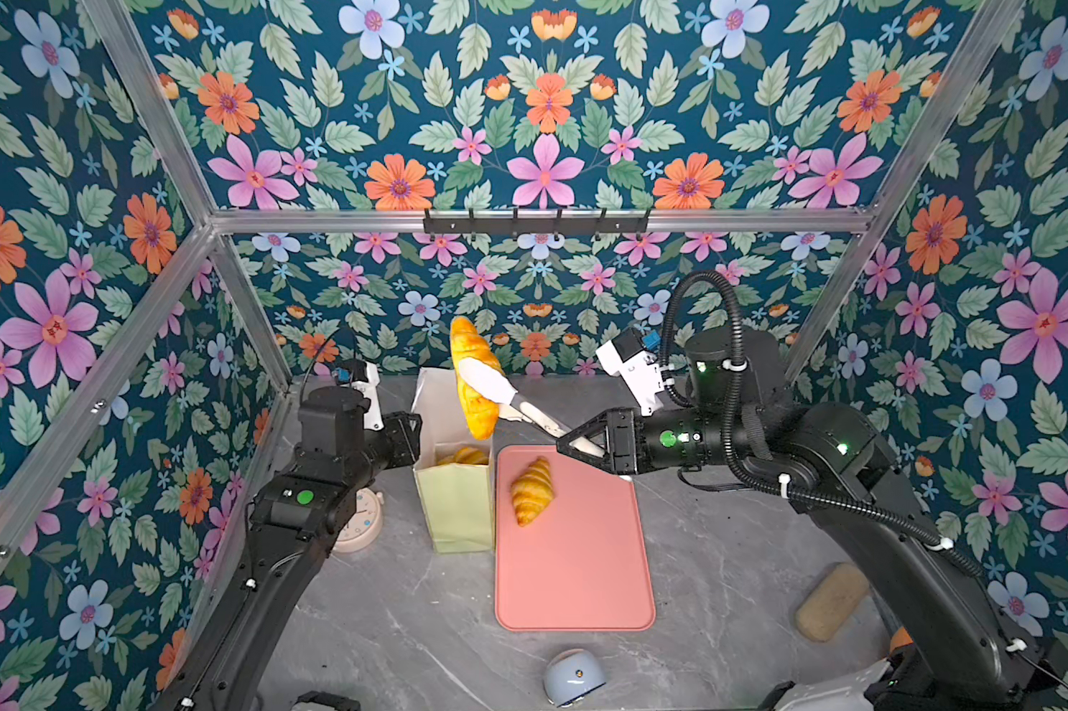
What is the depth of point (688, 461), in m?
0.497
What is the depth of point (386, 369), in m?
1.257
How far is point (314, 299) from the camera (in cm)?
110.1
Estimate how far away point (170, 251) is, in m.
0.880
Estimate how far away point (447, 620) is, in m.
0.886
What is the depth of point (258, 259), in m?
1.036
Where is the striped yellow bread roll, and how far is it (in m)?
(466, 455), 0.949 m
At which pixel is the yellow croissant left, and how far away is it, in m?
(532, 488), 0.985 m
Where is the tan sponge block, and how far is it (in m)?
(816, 616), 0.864 m
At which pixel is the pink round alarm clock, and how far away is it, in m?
(360, 533), 0.951 m
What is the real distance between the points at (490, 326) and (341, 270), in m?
0.326
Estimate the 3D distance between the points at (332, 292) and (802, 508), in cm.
95.8
